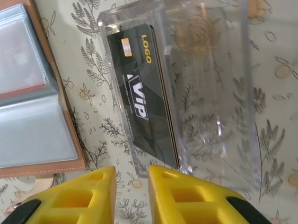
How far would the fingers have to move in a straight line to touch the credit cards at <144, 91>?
Around 5.1 cm
